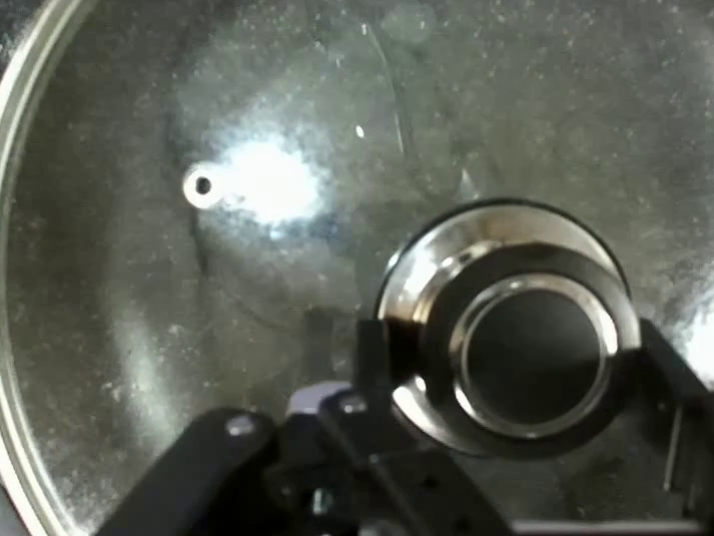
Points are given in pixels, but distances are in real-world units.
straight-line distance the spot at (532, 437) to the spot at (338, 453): 5.5 centimetres.
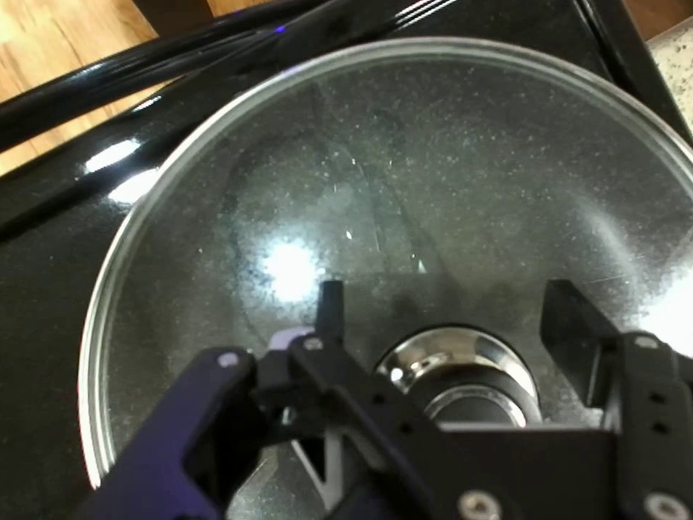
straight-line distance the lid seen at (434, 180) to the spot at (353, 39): 8.6 centimetres.
